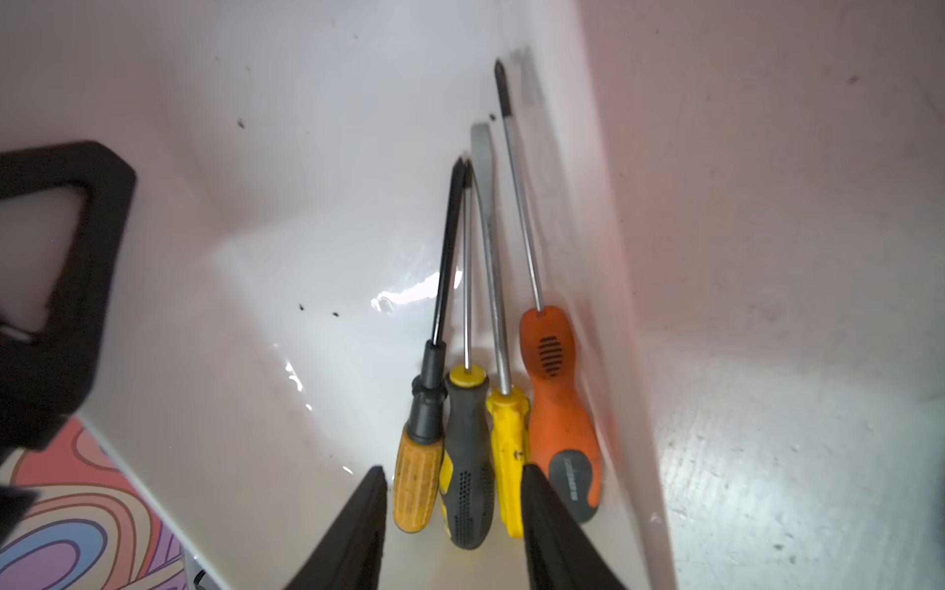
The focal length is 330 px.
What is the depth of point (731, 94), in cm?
11.2
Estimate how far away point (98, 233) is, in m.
0.103
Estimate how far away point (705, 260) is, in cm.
12.1
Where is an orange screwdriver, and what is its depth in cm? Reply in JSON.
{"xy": [562, 439], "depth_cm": 12.6}
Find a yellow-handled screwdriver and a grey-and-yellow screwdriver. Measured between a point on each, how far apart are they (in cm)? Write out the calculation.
Yellow-handled screwdriver: pixel (507, 404), depth ≈ 13.9 cm
Grey-and-yellow screwdriver: pixel (421, 439), depth ≈ 14.6 cm
Difference in the image plane ≈ 4.0 cm
Depth difference = 14.6 - 13.9 = 0.7 cm
Distance = sqrt(difference in the image plane^2 + depth difference^2) = sqrt(4.0^2 + 0.7^2) = 4.1 cm
